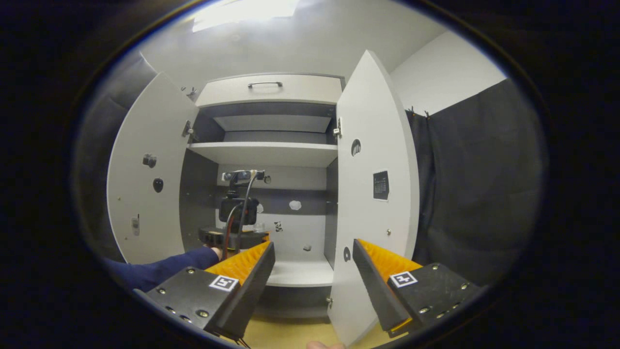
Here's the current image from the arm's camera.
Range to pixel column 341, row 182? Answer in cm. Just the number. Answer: 37.4
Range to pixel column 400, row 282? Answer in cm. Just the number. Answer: 5.8
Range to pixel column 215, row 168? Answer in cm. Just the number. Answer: 60.7
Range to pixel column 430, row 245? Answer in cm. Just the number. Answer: 70.7
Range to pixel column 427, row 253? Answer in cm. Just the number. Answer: 72.5
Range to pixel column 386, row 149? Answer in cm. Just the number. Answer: 18.2
